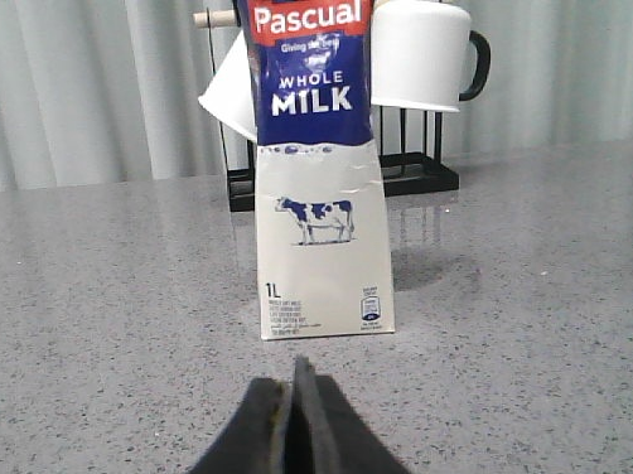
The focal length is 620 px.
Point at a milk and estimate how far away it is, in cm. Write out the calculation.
Location: (320, 177)
Edges: (256, 170), (379, 162)
Span in the image = √((379 - 256)² + (170 - 162)²) = 123 px
True span ≈ 6.0 cm
Depth = focal length × true span / span in the image = 620 × 6.0 / 123 = 30.2 cm
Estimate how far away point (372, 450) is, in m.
0.085
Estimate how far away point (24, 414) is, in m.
0.299
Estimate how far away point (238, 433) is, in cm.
9.1
